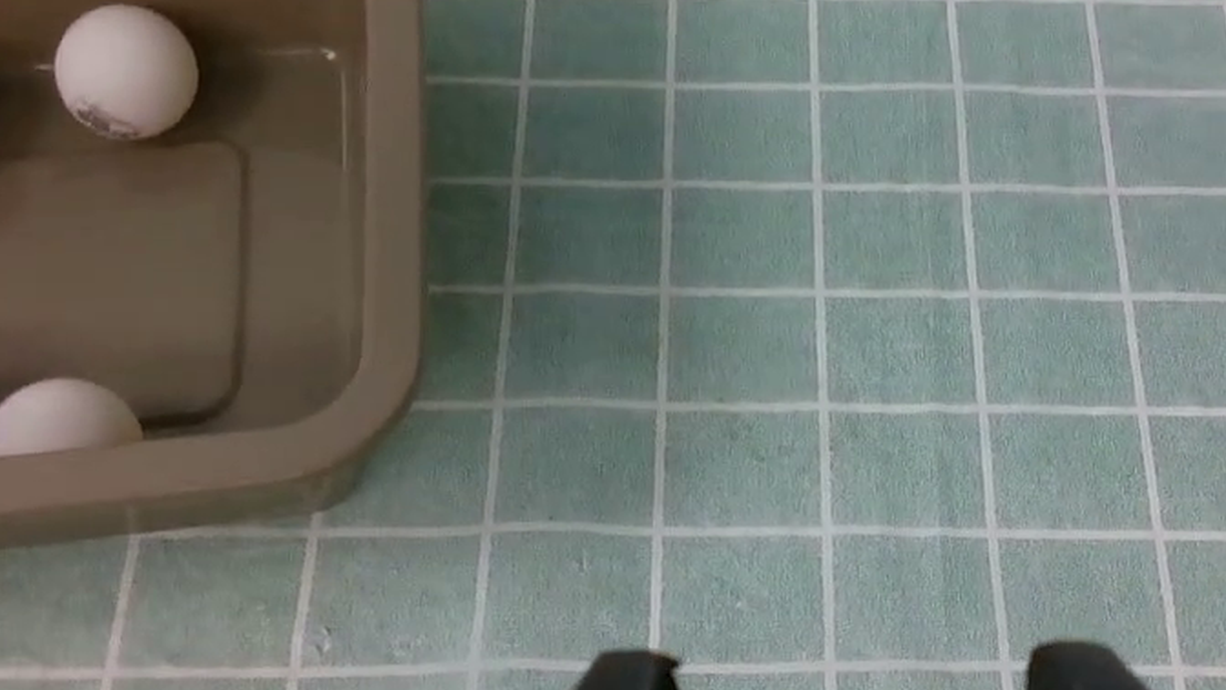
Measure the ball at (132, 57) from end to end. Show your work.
Real span: about 4.1 cm
Edge pixels: (96, 132), (155, 13)
Span in the image = sqrt((155 - 96)^2 + (132 - 13)^2) = 133 px
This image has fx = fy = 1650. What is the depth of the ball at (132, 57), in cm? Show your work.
Depth = focal length * real span / span in the image = 1650 * 4.1 / 133 = 50.9 cm
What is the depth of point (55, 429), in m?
0.447
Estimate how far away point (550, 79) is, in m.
0.551
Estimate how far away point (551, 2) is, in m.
0.567
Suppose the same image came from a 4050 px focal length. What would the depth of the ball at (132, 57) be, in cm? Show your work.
Depth = focal length * real span / span in the image = 4050 * 4.1 / 133 = 124.8 cm
